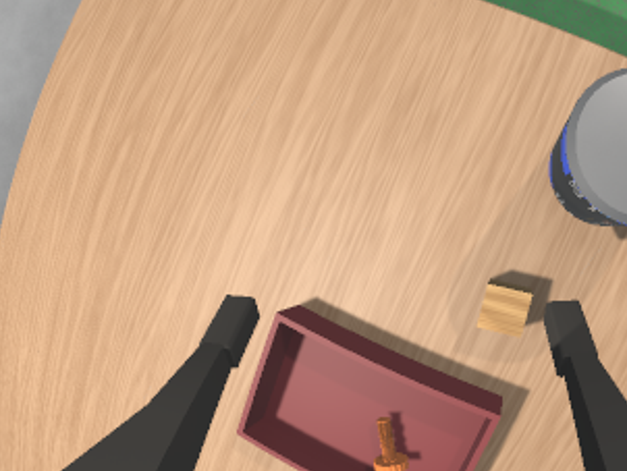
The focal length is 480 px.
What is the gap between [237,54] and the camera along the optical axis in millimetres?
375

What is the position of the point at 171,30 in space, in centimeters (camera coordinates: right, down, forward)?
(-13.9, -17.9, 40.5)

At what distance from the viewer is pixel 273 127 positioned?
14.20 inches

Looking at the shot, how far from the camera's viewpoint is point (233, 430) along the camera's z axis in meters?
0.384

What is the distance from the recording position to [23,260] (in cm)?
49.8

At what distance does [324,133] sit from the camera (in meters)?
0.344

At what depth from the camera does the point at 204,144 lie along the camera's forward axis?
38.7 cm

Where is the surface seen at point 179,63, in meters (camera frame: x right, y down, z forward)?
(-0.124, -0.144, 0.400)

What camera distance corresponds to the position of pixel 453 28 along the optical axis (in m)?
0.304

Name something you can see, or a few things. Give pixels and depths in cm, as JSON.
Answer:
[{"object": "cube", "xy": [505, 308], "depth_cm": 27.0}, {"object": "tray", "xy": [341, 411], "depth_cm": 34.2}, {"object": "bolt", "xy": [391, 453], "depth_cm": 31.2}]

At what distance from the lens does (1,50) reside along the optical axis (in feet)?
1.362
